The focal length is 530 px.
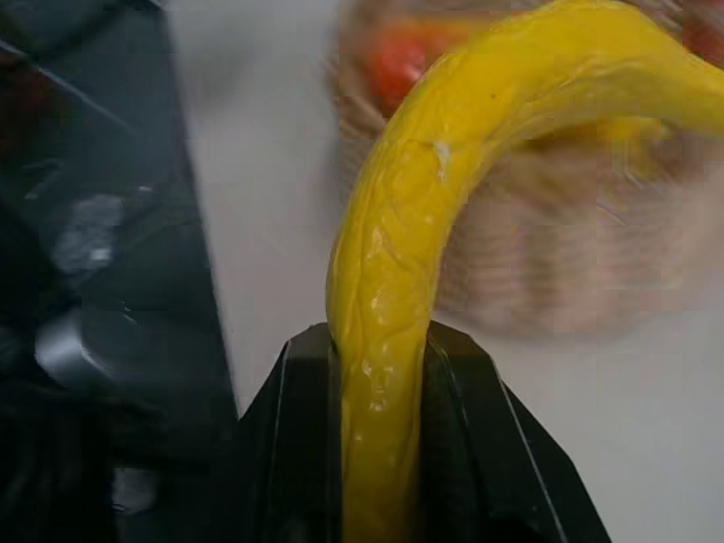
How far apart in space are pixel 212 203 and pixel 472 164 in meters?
0.296

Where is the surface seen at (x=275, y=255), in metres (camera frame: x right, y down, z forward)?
(-0.052, -0.010, 0.317)

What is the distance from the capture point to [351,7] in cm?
27.5

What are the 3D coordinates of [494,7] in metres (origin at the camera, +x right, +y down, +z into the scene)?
(0.074, -0.150, 0.307)

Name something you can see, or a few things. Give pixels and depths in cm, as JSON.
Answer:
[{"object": "banana", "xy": [447, 208], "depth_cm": 8.3}]

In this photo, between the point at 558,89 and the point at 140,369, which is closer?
the point at 558,89

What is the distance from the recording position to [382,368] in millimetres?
74

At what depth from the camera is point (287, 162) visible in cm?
36.2

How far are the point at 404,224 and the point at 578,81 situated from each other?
0.148ft

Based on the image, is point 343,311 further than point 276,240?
No

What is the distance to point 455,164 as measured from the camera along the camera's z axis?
0.084 metres

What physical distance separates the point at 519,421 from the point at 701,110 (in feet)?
0.317

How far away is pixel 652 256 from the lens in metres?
0.223

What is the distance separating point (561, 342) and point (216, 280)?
196mm

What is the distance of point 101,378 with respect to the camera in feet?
1.380

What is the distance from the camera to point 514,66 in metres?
0.090

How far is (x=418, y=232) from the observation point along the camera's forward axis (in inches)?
3.15

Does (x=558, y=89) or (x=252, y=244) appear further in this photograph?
(x=252, y=244)
